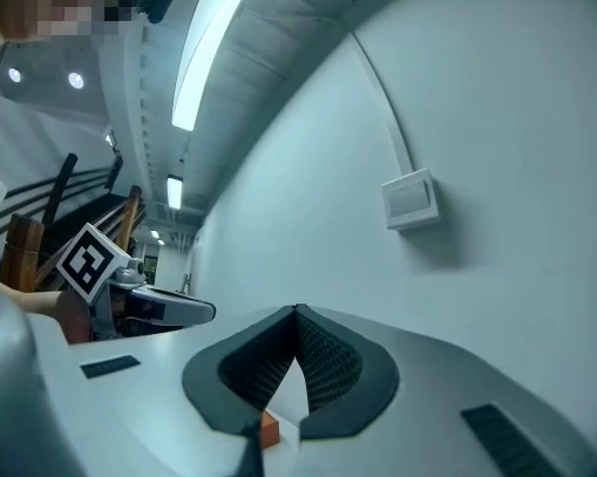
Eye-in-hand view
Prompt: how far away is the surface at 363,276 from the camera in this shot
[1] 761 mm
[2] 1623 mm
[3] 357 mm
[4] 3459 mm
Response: [3] 357 mm

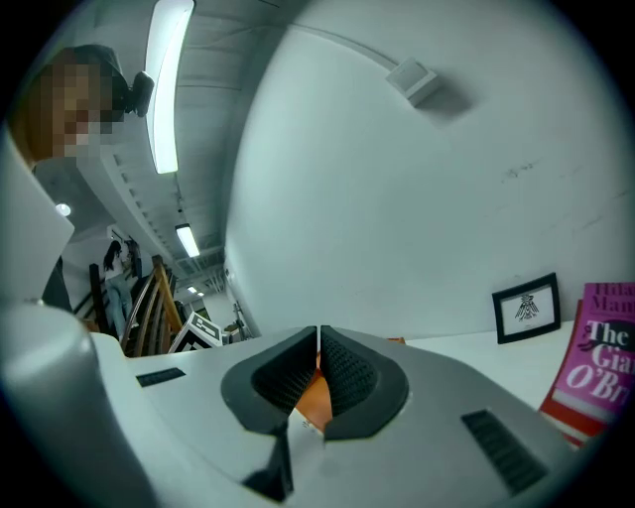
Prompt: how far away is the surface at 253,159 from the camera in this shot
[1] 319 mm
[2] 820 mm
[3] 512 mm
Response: [2] 820 mm

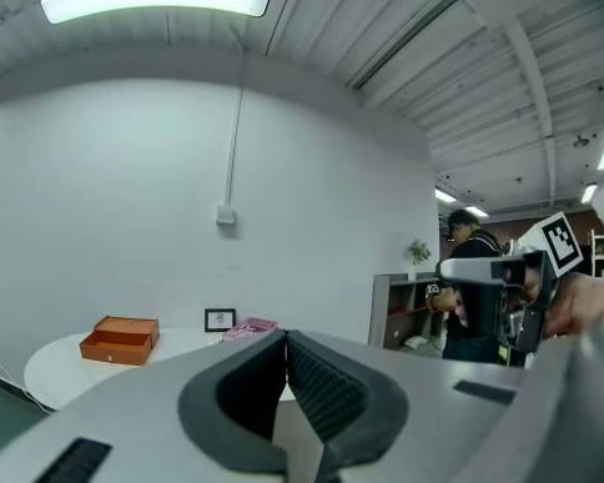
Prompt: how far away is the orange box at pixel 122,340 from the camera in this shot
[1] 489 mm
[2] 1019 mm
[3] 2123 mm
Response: [1] 489 mm

